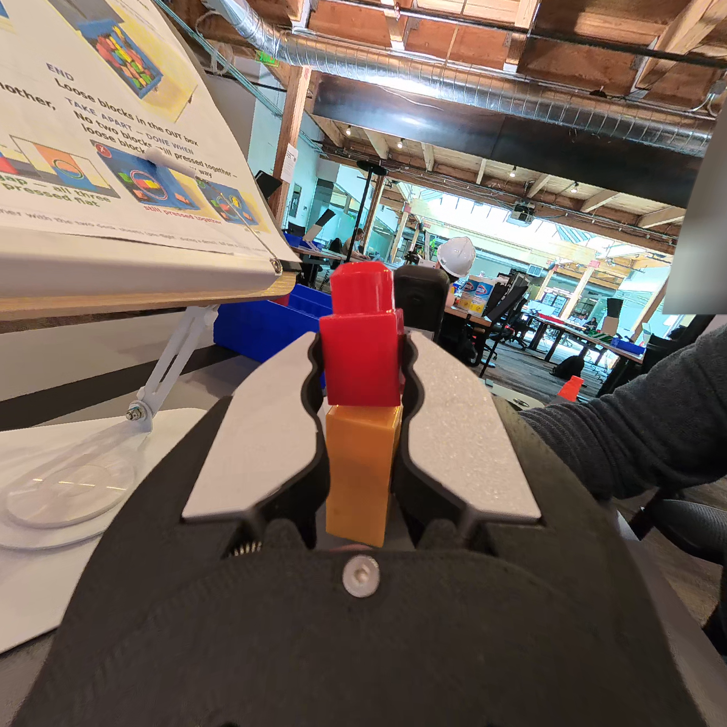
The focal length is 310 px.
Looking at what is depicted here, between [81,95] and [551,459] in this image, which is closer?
[551,459]

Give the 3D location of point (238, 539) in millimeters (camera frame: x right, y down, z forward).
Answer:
(-24, 35, 60)

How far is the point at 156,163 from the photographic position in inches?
7.11

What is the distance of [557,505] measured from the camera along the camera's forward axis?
0.207 feet

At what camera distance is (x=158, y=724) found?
3.6 cm

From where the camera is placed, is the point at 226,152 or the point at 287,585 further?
the point at 226,152

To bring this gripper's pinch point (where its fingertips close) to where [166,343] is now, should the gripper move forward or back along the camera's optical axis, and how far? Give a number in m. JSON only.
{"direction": "forward", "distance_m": 0.303}

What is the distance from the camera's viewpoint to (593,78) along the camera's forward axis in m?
3.109

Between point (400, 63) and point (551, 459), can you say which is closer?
point (551, 459)

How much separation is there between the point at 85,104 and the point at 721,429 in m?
0.569

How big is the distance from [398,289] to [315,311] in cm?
41.2

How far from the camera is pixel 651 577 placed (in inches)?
11.83

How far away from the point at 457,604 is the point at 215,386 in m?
0.390

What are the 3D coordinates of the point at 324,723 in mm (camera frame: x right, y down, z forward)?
(-5, 43, 36)

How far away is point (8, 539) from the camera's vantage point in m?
0.167

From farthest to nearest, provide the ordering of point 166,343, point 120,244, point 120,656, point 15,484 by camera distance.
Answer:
point 166,343 > point 15,484 > point 120,244 > point 120,656

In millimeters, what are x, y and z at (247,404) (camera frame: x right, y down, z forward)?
(-34, 12, 89)

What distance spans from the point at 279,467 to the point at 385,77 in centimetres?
451.1

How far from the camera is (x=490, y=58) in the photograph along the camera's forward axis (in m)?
3.258

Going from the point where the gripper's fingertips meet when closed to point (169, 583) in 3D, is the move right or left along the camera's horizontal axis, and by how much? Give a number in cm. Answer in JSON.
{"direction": "left", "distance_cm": 3.2}

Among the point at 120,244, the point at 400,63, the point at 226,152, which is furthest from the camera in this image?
the point at 400,63

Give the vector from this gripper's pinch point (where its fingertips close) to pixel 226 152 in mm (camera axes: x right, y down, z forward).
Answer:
(-113, -165, 110)

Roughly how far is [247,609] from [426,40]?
15.899 ft

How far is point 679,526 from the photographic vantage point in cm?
33.9

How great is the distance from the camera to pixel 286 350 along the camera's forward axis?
0.112 metres

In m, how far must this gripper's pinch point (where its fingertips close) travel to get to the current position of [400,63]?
4.385

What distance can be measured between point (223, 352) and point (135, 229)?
0.354 metres
